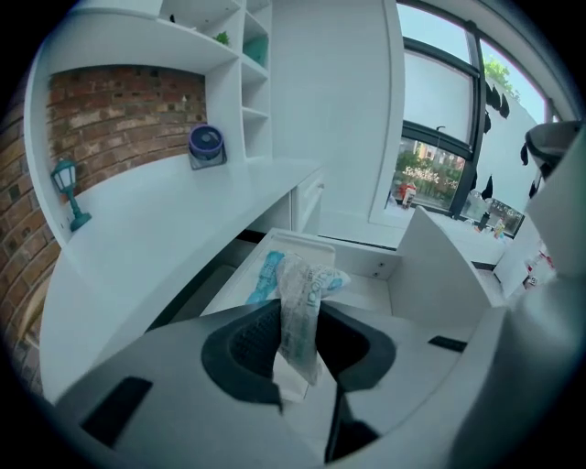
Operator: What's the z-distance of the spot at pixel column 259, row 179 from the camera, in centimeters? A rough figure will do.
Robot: 26
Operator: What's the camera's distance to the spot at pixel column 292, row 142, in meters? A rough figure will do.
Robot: 0.82
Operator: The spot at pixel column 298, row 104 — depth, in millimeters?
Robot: 677
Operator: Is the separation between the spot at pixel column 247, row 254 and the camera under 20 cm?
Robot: Nope
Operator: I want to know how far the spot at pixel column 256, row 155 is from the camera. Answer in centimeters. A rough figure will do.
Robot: 80
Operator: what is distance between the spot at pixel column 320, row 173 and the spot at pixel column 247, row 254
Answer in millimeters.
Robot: 434
